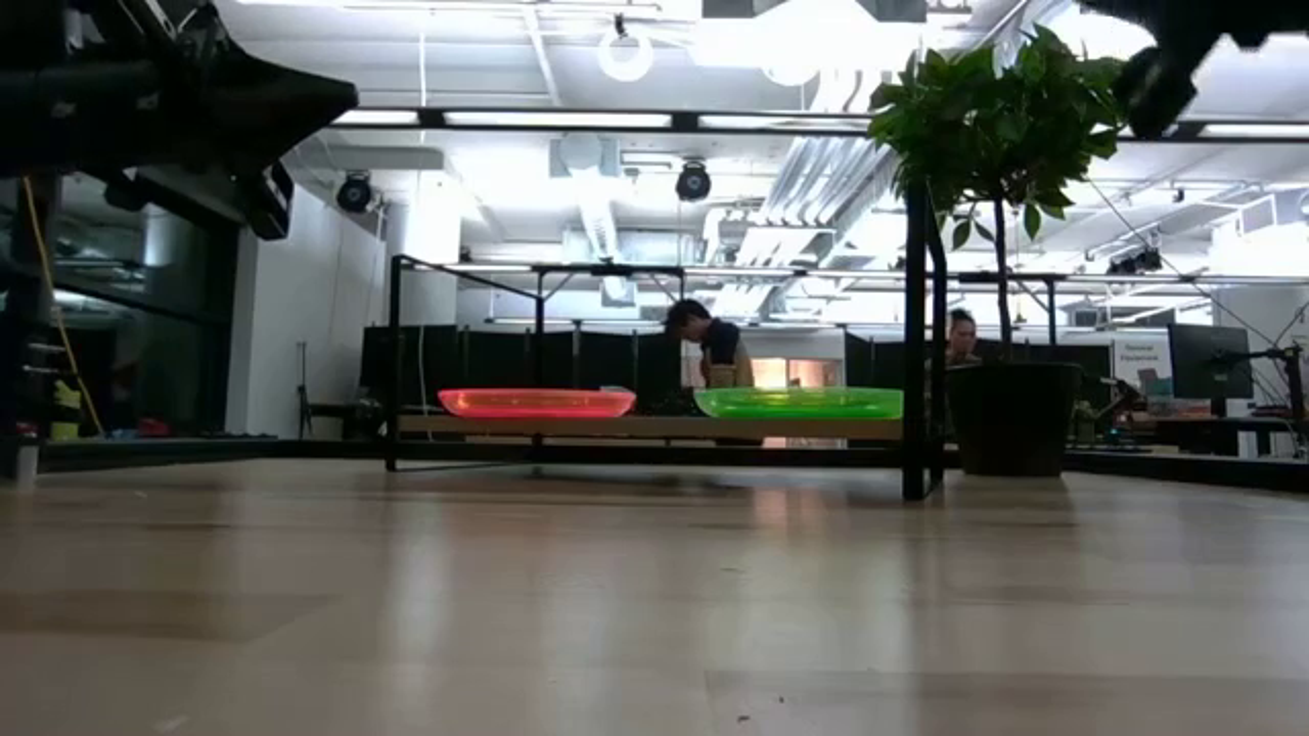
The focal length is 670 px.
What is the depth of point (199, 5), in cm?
40.6
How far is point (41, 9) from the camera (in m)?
0.375
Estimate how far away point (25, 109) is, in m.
0.356
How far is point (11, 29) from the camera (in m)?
0.365
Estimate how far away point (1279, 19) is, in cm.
37.1
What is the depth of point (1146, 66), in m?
0.452
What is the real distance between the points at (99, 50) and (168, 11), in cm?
4.4
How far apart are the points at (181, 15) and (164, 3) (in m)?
0.017
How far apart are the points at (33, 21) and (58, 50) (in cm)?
2.5
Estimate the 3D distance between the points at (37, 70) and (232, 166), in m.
0.097
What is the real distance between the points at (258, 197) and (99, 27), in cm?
14.6
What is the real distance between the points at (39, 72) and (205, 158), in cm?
8.2
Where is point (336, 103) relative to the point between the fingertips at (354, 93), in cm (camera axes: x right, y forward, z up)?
-0.8, -0.6, -0.8
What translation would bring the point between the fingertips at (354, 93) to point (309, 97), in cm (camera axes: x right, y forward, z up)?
-1.8, -1.7, -0.9
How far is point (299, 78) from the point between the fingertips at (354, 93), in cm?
2.9
